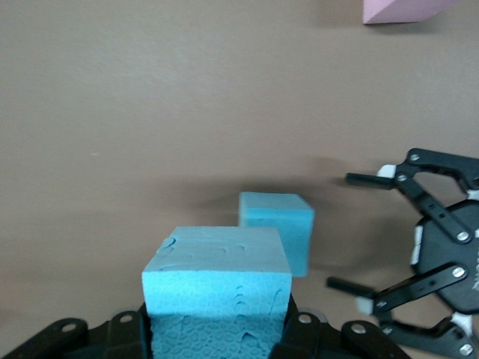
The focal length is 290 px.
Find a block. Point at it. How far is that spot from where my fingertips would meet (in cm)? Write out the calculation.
Where the fingertips would meet: pixel (223, 292), depth ≈ 16.4 cm
Block: pixel (217, 282), depth ≈ 11.1 cm
Ahead = object depth - fingertip depth = 11.1 - 16.4 = -5.3 cm
Right of the fingertips ≈ 0.1 cm
Down from the fingertips ≈ -2.4 cm
Distance = √(ahead² + right² + down²) = √((-5.3)² + 0.1² + (-2.4)²) = 5.8 cm
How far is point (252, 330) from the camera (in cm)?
11.5
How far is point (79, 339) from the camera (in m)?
0.104
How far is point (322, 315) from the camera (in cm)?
33.7
